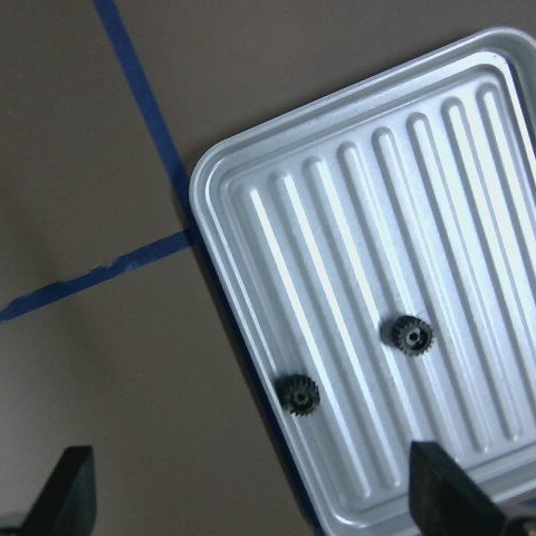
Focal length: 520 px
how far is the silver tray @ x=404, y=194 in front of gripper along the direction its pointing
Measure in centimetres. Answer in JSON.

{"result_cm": 14.1}

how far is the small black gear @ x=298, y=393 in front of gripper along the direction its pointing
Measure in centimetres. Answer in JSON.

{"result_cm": 13.9}

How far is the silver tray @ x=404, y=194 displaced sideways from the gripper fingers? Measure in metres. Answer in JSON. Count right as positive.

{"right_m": 0.097}

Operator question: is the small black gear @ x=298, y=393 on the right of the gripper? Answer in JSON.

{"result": true}

